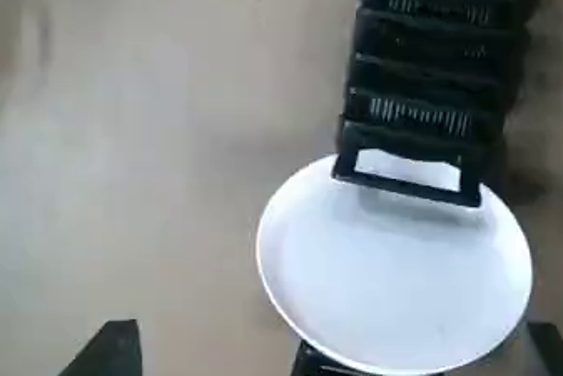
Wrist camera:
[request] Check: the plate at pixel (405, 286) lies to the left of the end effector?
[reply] nope
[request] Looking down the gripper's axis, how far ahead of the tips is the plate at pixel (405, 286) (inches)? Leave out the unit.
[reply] 10.8
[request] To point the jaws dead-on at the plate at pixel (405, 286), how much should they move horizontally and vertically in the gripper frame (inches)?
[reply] 1.2 right, 4.1 down
